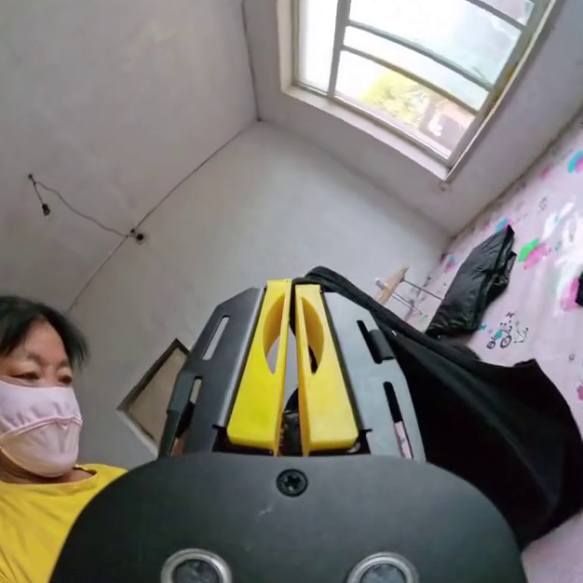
Q1. What's the 3D distance pixel (x=300, y=223) to pixel (x=228, y=126) (m)? Tell me briefly.
A1. Straight line: 1.39 metres.

Q2. Pixel (x=257, y=173) — depth (m)? Tell me briefly.
A2. Somewhere near 2.49 metres.

Q3. Could you estimate how far pixel (x=126, y=397) is from the camera (m)? Answer in a sentence.
A3. That's 2.00 metres.

Q4. Which is closer to where the photo was taken from, pixel (x=228, y=126) or pixel (x=66, y=196)? Answer in a sentence.
A4. The closer one is pixel (x=66, y=196).

Q5. Compute the depth of pixel (x=412, y=179) in camera coordinates. I need it in m. Answer in a sentence.
A5. It's 2.09 metres away.

Q6. the depth at pixel (x=275, y=271) (m)? Tell me briefly.
A6. Roughly 2.25 metres.

Q7. Tell me how far it is between pixel (x=66, y=196) and pixel (x=412, y=179). I need it in m. Tell me briefly.
A7. Roughly 2.93 metres.

